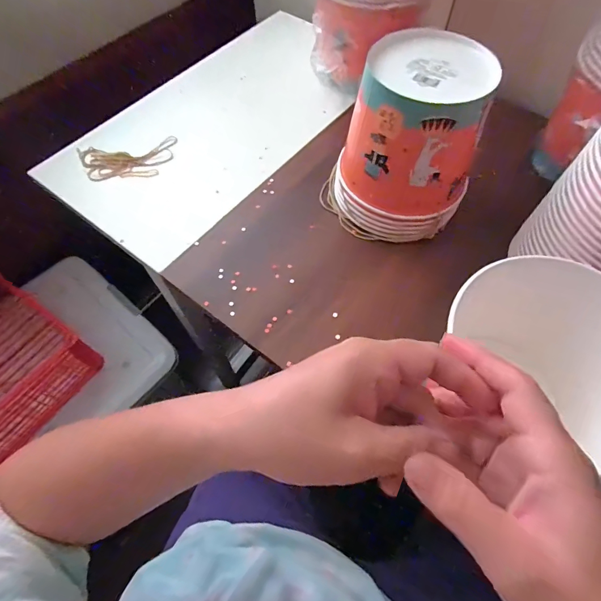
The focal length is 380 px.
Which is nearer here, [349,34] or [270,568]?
[270,568]

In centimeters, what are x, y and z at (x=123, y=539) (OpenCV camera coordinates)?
(-22.7, 30.7, 48.6)

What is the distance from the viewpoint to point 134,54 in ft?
2.995

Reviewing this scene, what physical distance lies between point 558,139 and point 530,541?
579 mm

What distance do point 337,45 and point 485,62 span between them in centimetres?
24.7

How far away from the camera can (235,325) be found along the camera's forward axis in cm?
42.9

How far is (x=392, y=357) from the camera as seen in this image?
0.179 m

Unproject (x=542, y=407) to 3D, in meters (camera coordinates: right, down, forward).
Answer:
(0.111, 0.049, 0.173)

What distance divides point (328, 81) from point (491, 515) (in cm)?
62.3

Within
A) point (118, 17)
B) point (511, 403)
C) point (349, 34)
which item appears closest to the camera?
point (511, 403)

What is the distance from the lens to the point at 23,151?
0.757 m

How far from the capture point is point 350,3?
1.630 feet

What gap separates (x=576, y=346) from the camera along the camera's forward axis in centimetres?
33.4

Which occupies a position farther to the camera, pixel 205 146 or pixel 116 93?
pixel 116 93

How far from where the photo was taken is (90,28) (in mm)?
799

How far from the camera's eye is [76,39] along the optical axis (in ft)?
2.589

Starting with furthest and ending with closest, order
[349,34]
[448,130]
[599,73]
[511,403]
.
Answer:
[349,34] → [599,73] → [448,130] → [511,403]

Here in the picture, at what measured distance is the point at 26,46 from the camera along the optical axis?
0.701m

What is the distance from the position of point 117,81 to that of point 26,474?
960 millimetres

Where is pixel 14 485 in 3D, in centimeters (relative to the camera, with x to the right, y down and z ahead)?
(-17.7, 11.5, 23.4)

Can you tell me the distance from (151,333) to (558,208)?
2.713 ft

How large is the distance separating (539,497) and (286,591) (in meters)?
0.304

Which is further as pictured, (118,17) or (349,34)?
(118,17)
